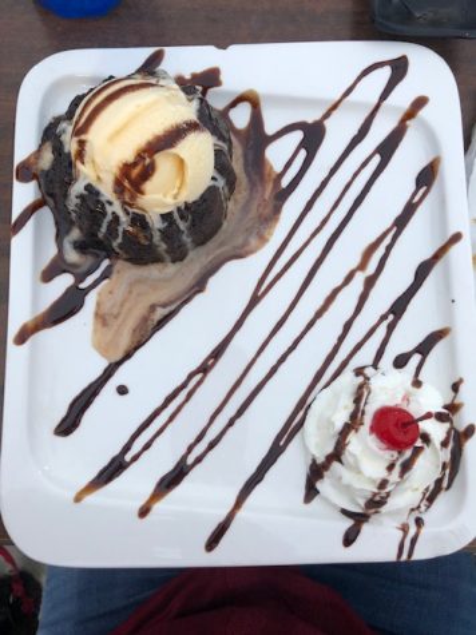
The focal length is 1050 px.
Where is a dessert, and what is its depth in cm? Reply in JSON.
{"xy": [137, 170], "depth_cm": 47.9}
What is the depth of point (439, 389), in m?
0.535
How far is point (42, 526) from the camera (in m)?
0.516
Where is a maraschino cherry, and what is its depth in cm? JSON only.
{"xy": [395, 428], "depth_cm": 49.4}
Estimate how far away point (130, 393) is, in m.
0.533
